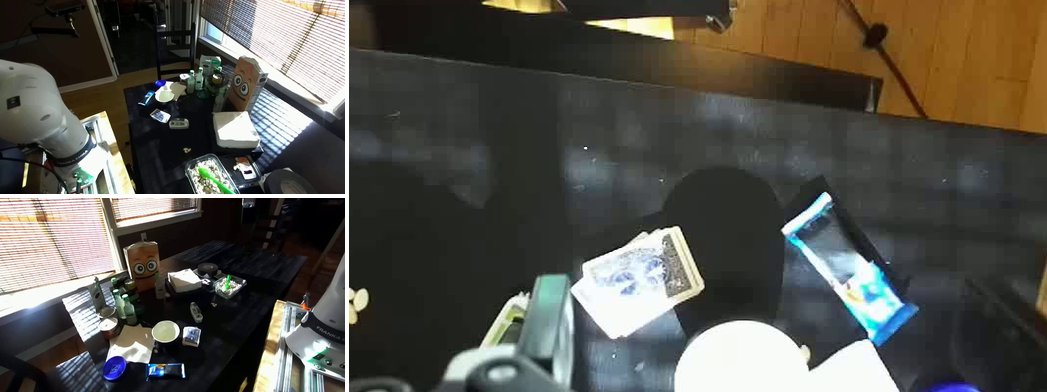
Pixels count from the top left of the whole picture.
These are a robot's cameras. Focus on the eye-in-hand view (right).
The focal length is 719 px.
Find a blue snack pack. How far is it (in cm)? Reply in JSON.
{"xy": [850, 268], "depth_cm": 65.0}
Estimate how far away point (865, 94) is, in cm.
77.6
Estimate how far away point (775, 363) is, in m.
0.603
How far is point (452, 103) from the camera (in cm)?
63.1
